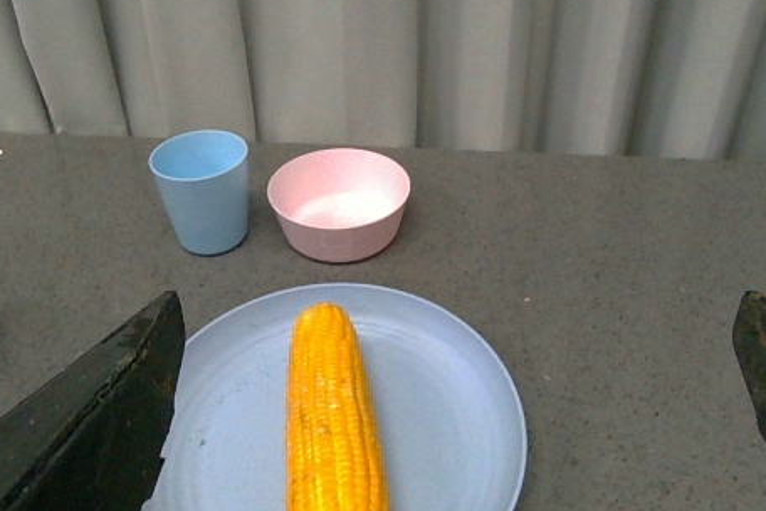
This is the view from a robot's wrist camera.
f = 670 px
TCP approach offset of the corn at (335, 489) (inches) = 4.9
fingertip line-up move for the corn at (335, 489) (inches; use signs: + is left and down) = [+1.4, +9.2]
